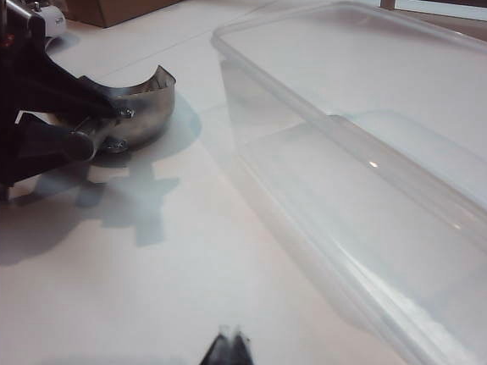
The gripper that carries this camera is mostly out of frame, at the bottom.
The planar move that aligns the end effector with the scoop at [144, 110] is 93 millimetres to the left and 14 millimetres up.
Only counting the approach direction, the scoop at [144, 110] is forward of the fingertip plane by 255 millimetres.
